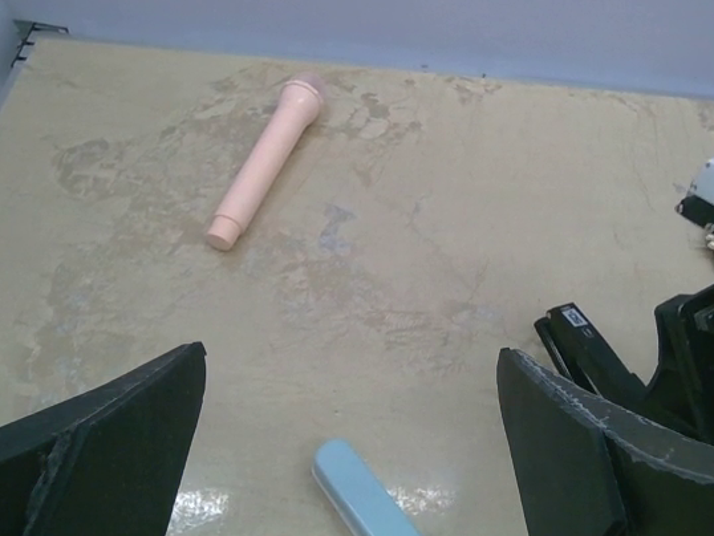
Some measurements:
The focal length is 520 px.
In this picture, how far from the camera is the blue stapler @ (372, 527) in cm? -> around 32.4 cm
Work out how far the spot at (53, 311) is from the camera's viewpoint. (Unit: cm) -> around 43.2 cm
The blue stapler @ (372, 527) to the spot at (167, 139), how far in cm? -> around 42.9 cm
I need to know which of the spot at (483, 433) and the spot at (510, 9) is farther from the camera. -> the spot at (510, 9)
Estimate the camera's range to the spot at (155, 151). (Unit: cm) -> around 54.0 cm
